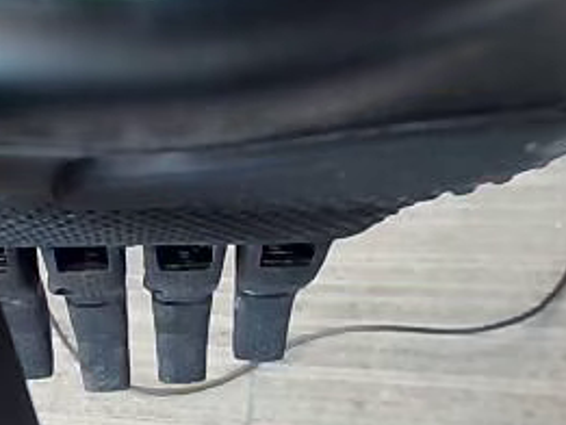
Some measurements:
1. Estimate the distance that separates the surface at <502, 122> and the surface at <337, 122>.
17 mm
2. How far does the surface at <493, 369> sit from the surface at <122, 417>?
369 mm
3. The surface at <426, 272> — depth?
699 mm
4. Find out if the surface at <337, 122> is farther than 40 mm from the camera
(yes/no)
Yes
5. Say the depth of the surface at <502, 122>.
73 mm
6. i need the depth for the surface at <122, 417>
665 mm
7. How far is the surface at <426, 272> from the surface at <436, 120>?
645 mm
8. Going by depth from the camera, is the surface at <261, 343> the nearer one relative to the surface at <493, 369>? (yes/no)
Yes
